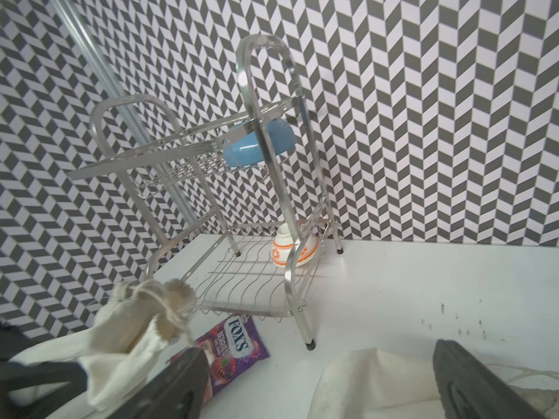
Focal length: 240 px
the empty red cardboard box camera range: no empty red cardboard box visible
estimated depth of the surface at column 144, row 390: 0.069 m
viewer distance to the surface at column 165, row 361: 0.456 m
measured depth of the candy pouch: 0.418 m
